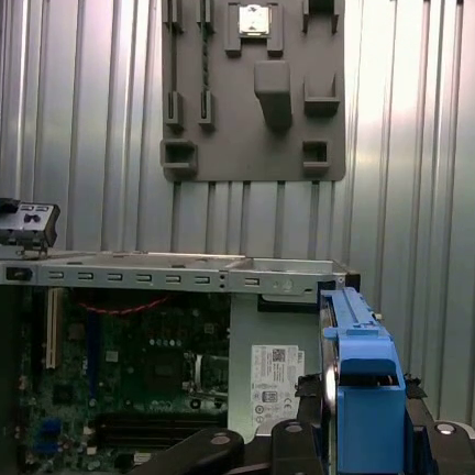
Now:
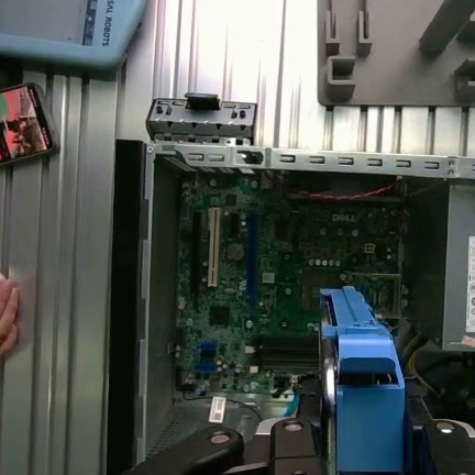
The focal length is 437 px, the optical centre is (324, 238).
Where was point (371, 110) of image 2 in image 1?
[218, 185]
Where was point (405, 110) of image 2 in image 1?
[253, 185]
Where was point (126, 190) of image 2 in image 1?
out of view
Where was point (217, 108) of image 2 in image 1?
[13, 211]
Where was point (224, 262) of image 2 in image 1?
[67, 341]
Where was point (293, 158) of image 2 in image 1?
[62, 275]
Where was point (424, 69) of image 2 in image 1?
[273, 144]
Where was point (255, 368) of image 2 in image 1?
[93, 450]
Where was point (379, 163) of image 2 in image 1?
[149, 278]
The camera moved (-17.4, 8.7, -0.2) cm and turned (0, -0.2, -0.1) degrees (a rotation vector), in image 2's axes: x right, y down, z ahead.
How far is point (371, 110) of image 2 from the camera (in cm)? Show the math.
Match in image 1: (218, 185)
Lens distortion: small
With the camera's turn undone = (218, 185) rotated by (0, 0.2, 0.1) degrees = (220, 185)
Shift in x = 220 - 371 = -151 px
Pixels from centre = 220 - 324 = -104 px
Depth = (focal length * move right - pixels from centre * move ahead) / shift = (437 * (-17.4) - (-104) * (-0.2)) / (-151) = (-7603.8 - 20.8) / (-151) = -7624.6 / (-151) = 50.5 cm
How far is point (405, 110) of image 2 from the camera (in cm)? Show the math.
Match in image 1: (253, 185)
Lens distortion: small
With the camera's turn undone = (253, 185) rotated by (0, 0.2, 0.1) degrees = (255, 185)
Shift in x = 255 - 405 = -150 px
Pixels from centre = 255 - 324 = -69 px
Depth = (focal length * move right - pixels from centre * move ahead) / shift = (437 * (-17.4) - (-69) * (-0.2)) / (-150) = (-7603.8 - 13.8) / (-150) = -7617.6 / (-150) = 50.8 cm
